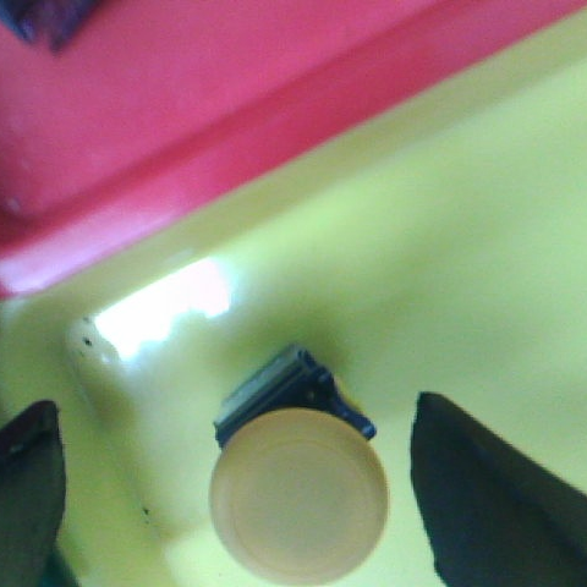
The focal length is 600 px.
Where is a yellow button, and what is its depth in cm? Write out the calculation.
Position in the image: (299, 495)
Edges: (210, 496), (388, 496)
Size in the image = 388 - 210 = 178 px
Physical size ≈ 3.8 cm
Distance = focal length × physical size / size in the image = 600 × 3.8 / 178 = 12.8 cm
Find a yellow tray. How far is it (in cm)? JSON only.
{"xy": [483, 245], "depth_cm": 19.8}
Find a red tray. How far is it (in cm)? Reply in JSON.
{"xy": [93, 110], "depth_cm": 20.1}
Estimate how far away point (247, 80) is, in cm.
19.8
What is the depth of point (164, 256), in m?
0.19
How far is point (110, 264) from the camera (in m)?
0.18
